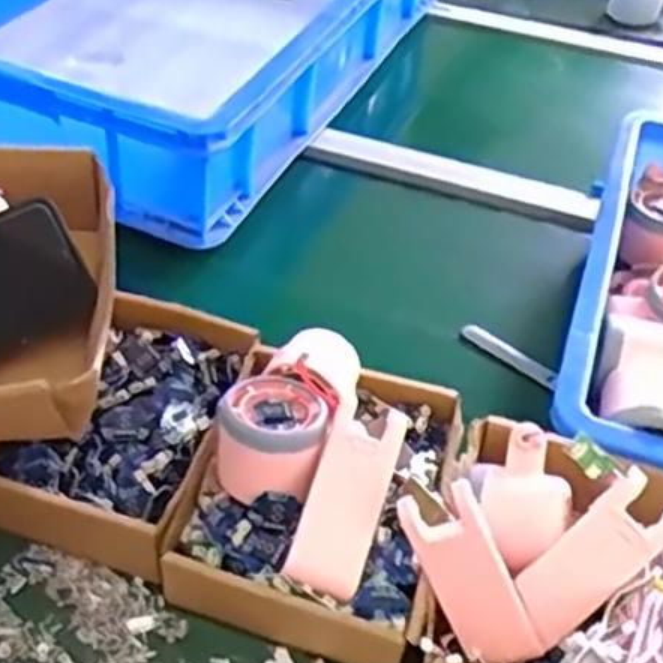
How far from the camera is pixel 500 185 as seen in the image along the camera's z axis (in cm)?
86.8

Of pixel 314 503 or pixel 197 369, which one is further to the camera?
pixel 197 369

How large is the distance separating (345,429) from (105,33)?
613 mm

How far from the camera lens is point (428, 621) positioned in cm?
48.4

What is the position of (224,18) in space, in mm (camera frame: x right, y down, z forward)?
(-122, -357, 1035)

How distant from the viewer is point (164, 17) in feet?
3.169

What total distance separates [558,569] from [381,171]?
1.545 ft

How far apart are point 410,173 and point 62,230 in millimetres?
398

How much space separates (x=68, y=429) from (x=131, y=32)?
0.573m

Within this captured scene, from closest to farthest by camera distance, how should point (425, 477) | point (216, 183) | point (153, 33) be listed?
point (425, 477) < point (216, 183) < point (153, 33)

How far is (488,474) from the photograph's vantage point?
53.6 centimetres

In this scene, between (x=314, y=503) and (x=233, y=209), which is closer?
(x=314, y=503)

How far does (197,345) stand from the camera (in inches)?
24.02

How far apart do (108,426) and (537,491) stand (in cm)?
25.6

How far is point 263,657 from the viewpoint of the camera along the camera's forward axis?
1.672 ft

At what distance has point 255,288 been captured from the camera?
0.833 meters

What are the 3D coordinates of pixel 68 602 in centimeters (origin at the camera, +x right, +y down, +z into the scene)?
(-14.8, 15.2, 51.5)

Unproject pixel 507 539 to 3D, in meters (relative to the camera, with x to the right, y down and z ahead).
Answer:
(0.093, 0.111, 0.512)

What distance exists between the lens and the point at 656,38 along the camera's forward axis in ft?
3.675

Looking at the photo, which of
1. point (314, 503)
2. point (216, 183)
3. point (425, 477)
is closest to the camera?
point (314, 503)

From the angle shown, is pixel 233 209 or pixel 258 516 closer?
pixel 258 516

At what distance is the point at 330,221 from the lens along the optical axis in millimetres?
963

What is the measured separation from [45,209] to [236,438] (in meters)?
0.186
